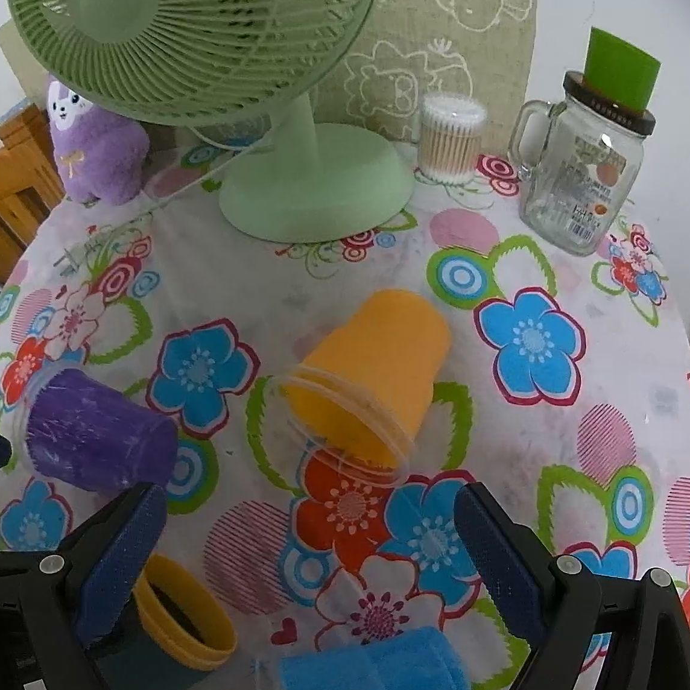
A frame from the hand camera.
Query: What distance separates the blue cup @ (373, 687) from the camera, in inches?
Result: around 4.2 in
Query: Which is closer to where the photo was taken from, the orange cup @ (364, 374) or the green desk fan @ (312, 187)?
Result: the orange cup
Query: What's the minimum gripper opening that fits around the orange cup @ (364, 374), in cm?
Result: around 5.6 cm
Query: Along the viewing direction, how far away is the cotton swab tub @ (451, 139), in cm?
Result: around 24.5 cm
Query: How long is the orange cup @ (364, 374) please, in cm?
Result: around 9.4 cm
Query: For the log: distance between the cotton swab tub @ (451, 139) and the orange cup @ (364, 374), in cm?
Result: around 24.2 cm
